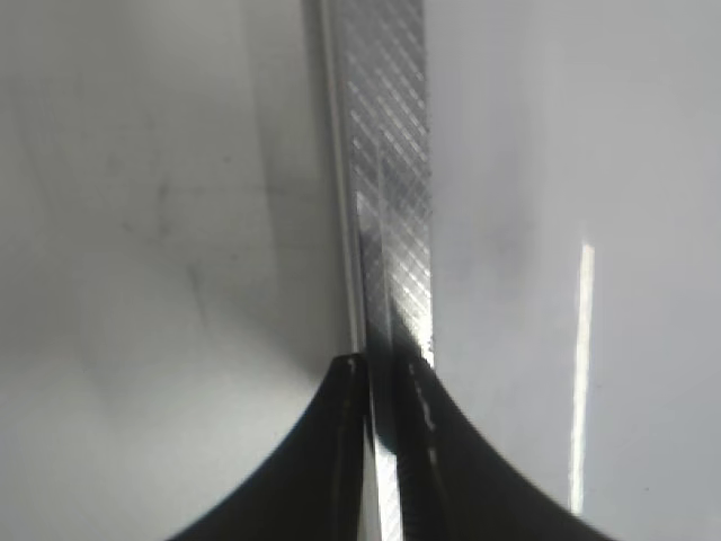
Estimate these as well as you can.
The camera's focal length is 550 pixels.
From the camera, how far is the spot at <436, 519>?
6.6 centimetres.

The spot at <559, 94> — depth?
10.9 centimetres.

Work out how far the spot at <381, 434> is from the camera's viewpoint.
11.5 centimetres.

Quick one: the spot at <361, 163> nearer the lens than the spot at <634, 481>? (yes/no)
Yes.

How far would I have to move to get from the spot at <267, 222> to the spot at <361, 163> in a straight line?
2.2 centimetres.

